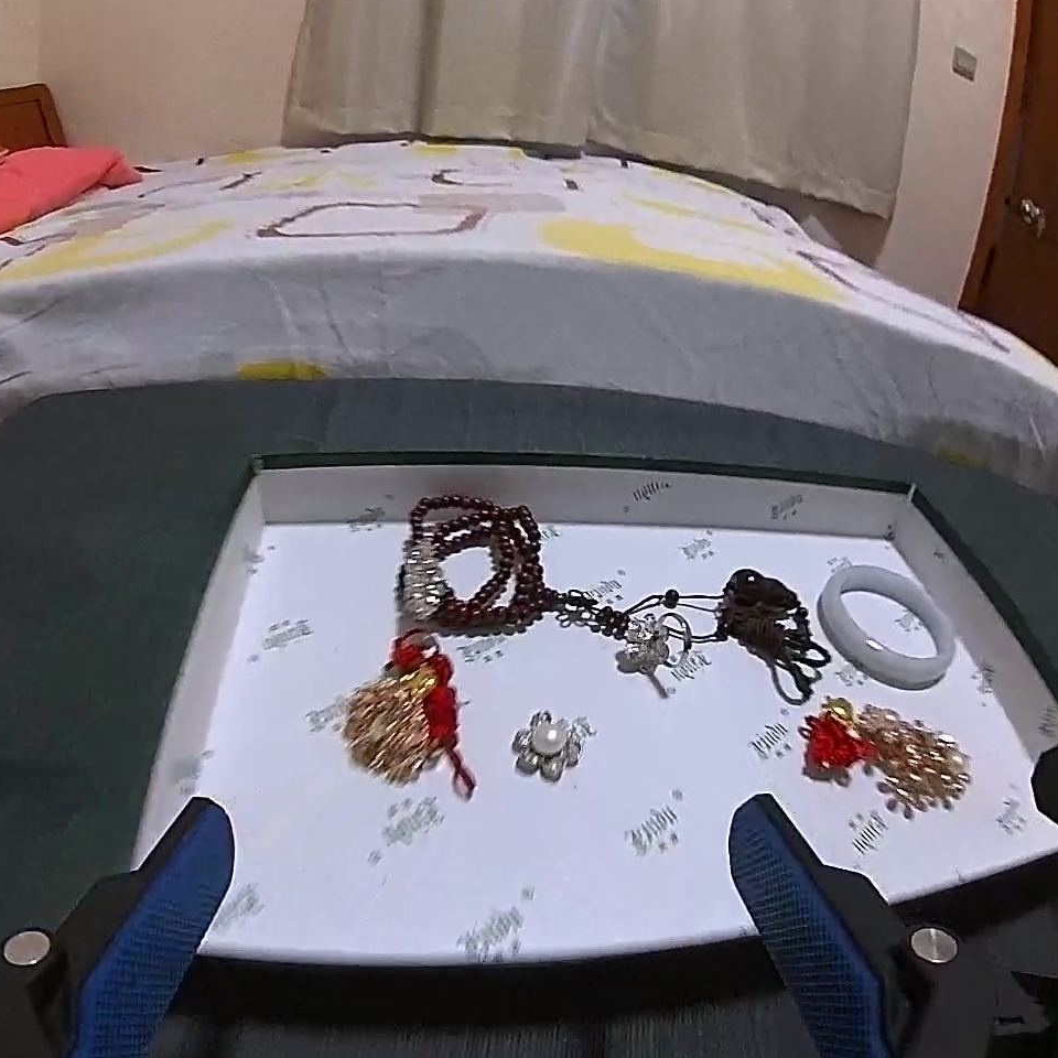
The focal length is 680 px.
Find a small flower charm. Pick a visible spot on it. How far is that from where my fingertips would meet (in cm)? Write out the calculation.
Where the fingertips would meet: at (482, 802), depth ≈ 13.1 cm
Small flower charm: at (547, 746), depth ≈ 21.5 cm
Ahead = object depth − fingertip depth = 21.5 − 13.1 = 8.4 cm
Right of the fingertips ≈ 2.0 cm
Down from the fingertips ≈ 0.4 cm
Distance = √(ahead² + right² + down²) = √(8.4² + 2.0² + 0.4²) = 8.6 cm
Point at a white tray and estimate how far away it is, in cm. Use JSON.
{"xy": [602, 860], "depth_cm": 18.7}
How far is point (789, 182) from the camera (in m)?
1.399
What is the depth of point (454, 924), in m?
0.171
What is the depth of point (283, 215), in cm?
62.0
